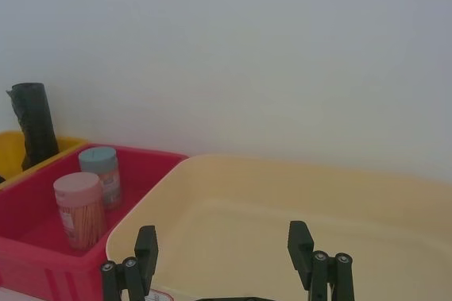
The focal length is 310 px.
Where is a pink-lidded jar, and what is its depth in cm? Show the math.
Pixel: (79, 191)
Edges: (61, 216), (102, 205)
Apparent size = sqrt((102 - 61)^2 + (216 - 205)^2) = 42 px
Actual size: about 4.6 cm
Depth = focal length * actual size / apparent size = 310 * 4.6 / 42 = 34.0 cm
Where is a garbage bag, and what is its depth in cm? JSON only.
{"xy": [29, 101], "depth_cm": 43.0}
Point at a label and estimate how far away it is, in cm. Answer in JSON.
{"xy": [160, 297], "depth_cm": 21.5}
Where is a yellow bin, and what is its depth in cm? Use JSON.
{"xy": [6, 146], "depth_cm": 53.3}
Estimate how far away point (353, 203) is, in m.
0.40
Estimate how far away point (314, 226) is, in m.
0.41
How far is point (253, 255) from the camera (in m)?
0.37
